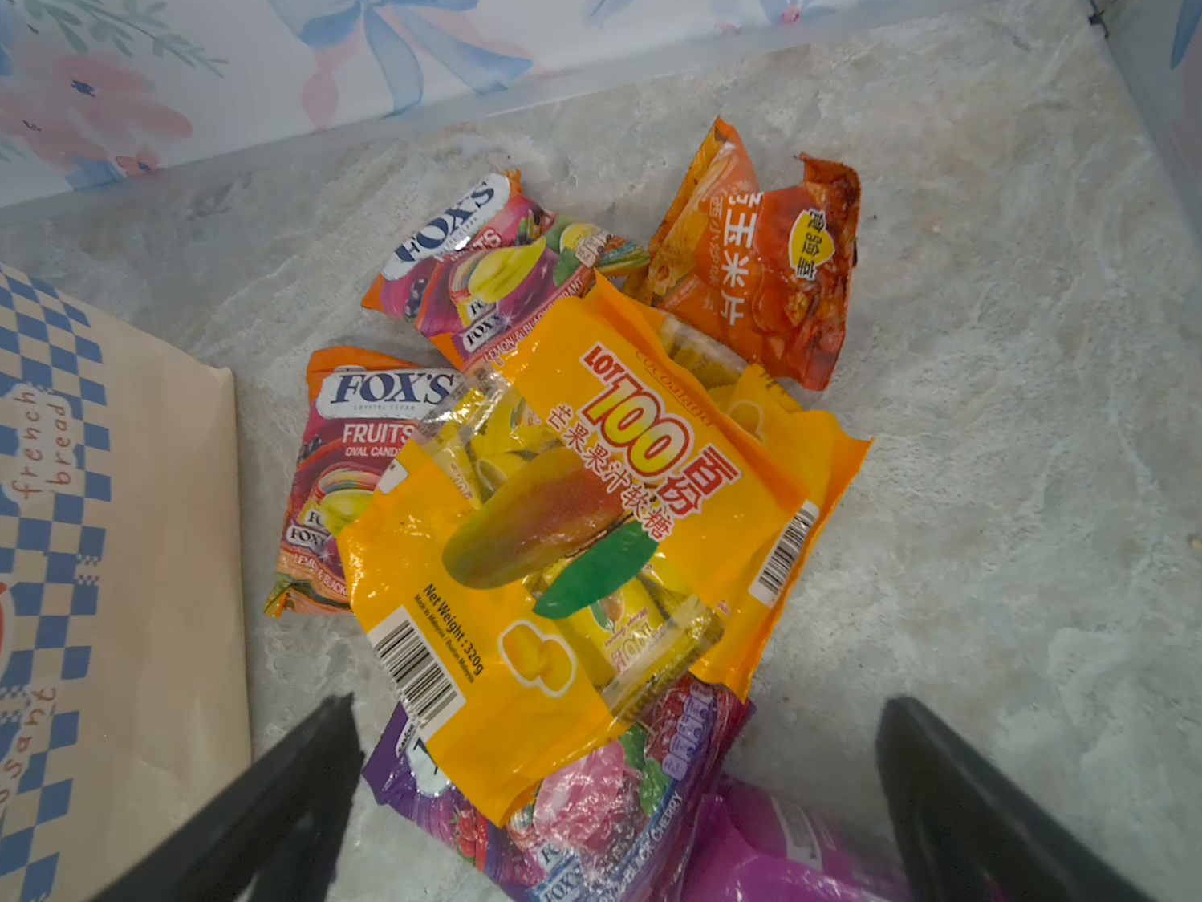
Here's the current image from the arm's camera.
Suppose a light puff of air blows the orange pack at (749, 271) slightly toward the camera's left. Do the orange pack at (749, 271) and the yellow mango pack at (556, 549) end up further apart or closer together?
closer together
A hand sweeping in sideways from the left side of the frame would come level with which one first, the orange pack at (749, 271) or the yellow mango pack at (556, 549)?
the yellow mango pack
